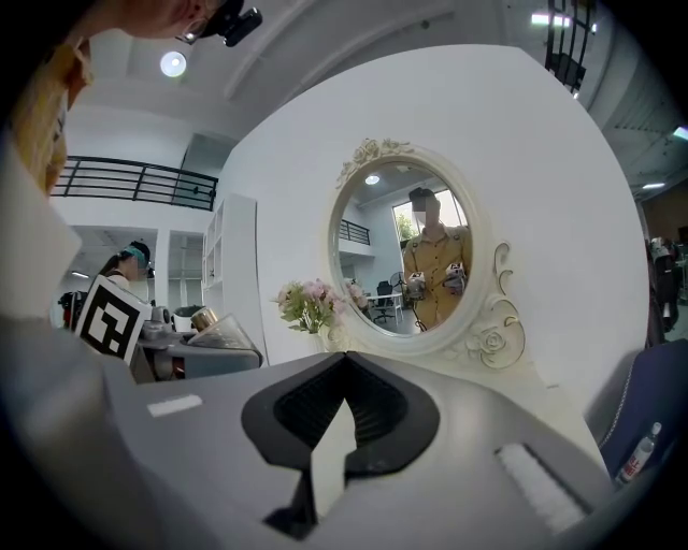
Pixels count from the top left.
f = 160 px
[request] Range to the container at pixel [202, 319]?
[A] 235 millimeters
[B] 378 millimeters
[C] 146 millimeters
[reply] C
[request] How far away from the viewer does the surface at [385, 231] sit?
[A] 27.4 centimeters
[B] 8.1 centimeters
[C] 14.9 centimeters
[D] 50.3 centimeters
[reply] D
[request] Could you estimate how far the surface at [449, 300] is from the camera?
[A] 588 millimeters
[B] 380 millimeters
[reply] B
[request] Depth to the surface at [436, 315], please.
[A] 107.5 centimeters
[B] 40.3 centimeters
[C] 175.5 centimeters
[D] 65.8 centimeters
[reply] B
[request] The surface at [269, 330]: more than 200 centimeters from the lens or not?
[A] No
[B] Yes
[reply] A
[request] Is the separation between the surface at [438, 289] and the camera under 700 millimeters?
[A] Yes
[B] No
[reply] A
